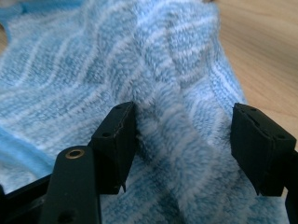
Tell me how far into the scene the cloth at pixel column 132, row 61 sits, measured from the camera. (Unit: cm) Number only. 10.9
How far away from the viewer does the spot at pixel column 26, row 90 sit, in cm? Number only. 12.6
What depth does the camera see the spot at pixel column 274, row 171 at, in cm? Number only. 6.7
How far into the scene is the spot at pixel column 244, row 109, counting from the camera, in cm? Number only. 8.8
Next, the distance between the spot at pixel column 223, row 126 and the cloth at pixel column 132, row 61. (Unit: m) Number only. 0.058
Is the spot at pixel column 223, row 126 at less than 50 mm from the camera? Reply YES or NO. NO
